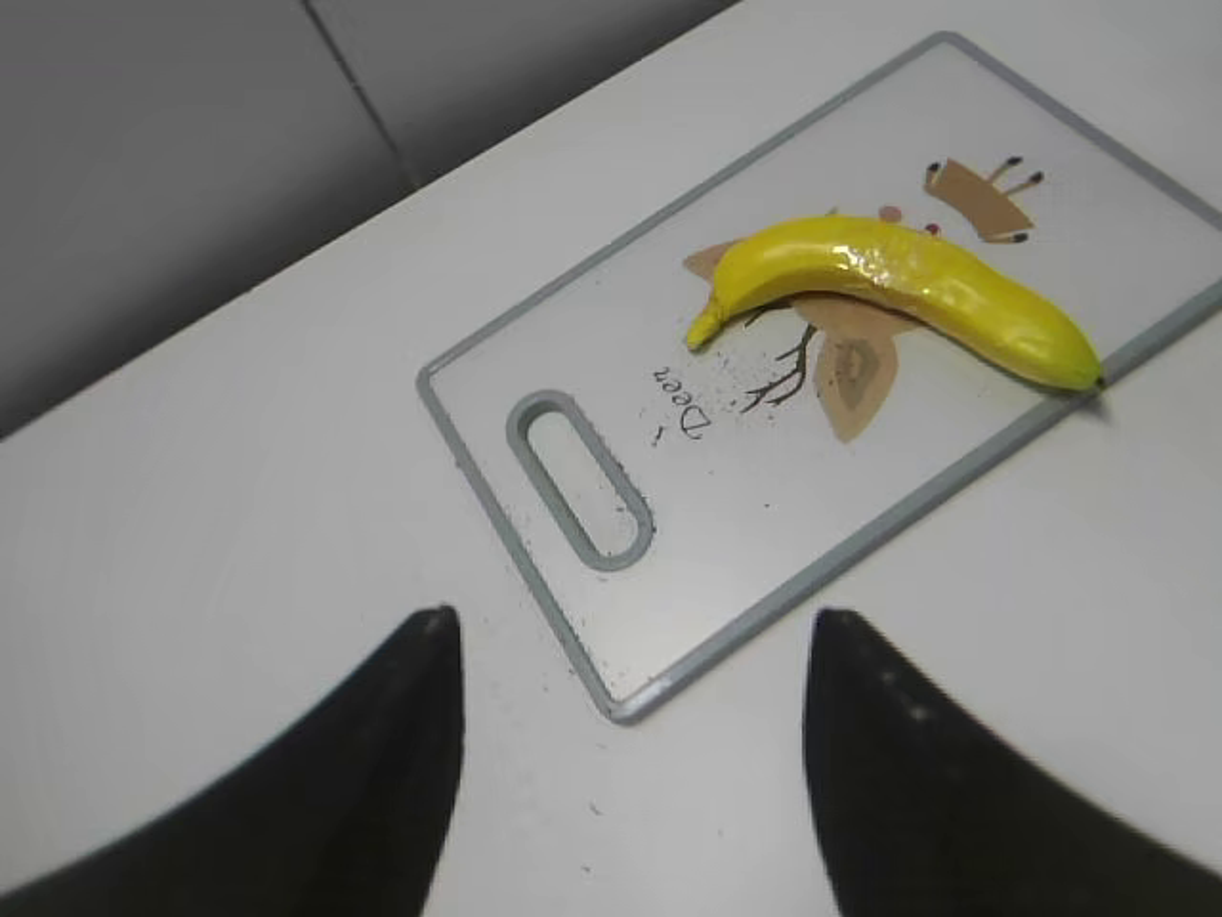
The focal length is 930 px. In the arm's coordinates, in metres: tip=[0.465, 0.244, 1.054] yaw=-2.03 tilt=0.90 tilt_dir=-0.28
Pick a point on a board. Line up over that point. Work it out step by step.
Board: pixel (764, 514)
Spot straight below the gripper: (782, 877)
Gap right in the picture ≈ 0.005 m
Gap up in the picture ≈ 0.146 m
Picture right, in the arm's axes = (cos(yaw), sin(yaw)) = (cos(-2.03), sin(-2.03)) = (-0.443, -0.896)
Picture up, in the arm's axes = (-sin(yaw), cos(yaw)) = (0.896, -0.443)
Move = gap right · picture right + gap up · picture up = 0.005 · (-0.443, -0.896) + 0.146 · (0.896, -0.443) = (0.129, -0.069) m
Target = tip + move = (0.465, 0.244) + (0.129, -0.069) = (0.594, 0.175) m
Length of the move = √(0.129² + (-0.069)²) = 0.146 m
Lined up before moving (within 0.02 m)? 0.146 ≥ 0.02, so no
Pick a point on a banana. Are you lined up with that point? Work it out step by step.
Banana: pixel (917, 289)
Spot straight below the gripper: (782, 877)
Gap right in the picture ≈ 0.082 m
Gap up in the picture ≈ 0.236 m
Picture right, in the arm's axes = (cos(yaw), sin(yaw)) = (cos(-2.03), sin(-2.03)) = (-0.443, -0.896)
Picture up, in the arm's axes = (-sin(yaw), cos(yaw)) = (0.896, -0.443)
Move = gap right · picture right + gap up · picture up = 0.082 · (-0.443, -0.896) + 0.236 · (0.896, -0.443) = (0.175, -0.178) m
Target = tip + move = (0.465, 0.244) + (0.175, -0.178) = (0.640, 0.066) m
Length of the move = √(0.175² + (-0.178)²) = 0.250 m
Lined up (within 0.02 m)? 0.250 ≥ 0.02, so no
